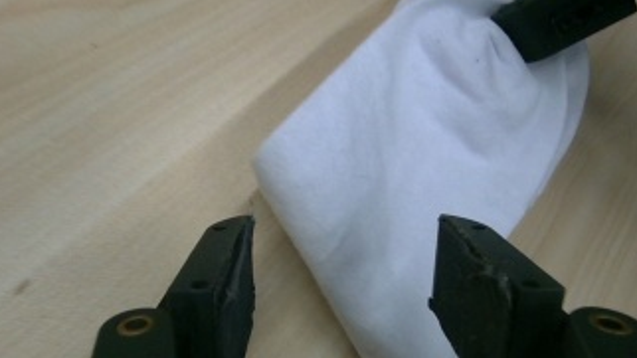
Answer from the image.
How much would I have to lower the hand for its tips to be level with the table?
Approximately 31 mm.
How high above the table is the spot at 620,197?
Approximately 0 mm.
